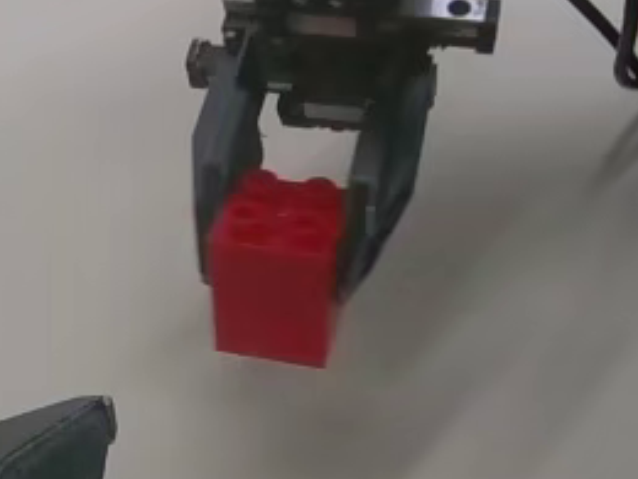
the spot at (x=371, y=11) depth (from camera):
26.1 cm
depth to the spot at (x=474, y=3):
25.7 cm
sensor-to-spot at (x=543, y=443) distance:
27.6 cm
